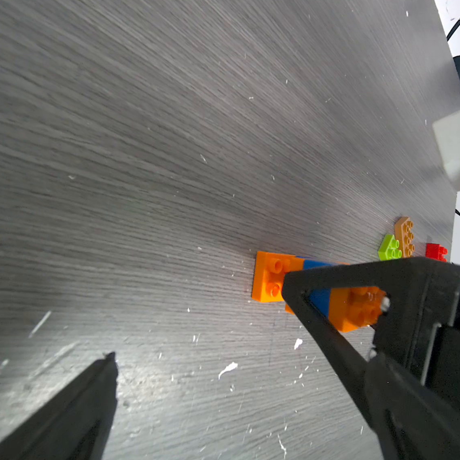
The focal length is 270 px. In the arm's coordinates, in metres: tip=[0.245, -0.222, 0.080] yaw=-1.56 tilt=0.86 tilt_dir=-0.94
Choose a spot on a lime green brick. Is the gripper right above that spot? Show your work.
Lime green brick: at (388, 246)
Spot straight below the gripper: (149, 324)
Error right in the image ≈ 0.303 m
Error up in the image ≈ 0.020 m
Image right, in the arm's axes = (cos(yaw), sin(yaw)) = (cos(-1.56), sin(-1.56)) = (0.011, -1.000)
Image up, in the arm's axes = (-sin(yaw), cos(yaw)) = (1.000, 0.011)
Move = error right * image right + error up * image up = 0.303 * (0.011, -1.000) + 0.020 * (1.000, 0.011) = (0.023, -0.303) m
Target = tip + move = (0.245, -0.222) + (0.023, -0.303) = (0.268, -0.525) m
Distance to move = sqrt(0.023^2 + (-0.303)^2) = 0.304 m
Lined up (within 0.02 m)? 0.304 >= 0.02, so no
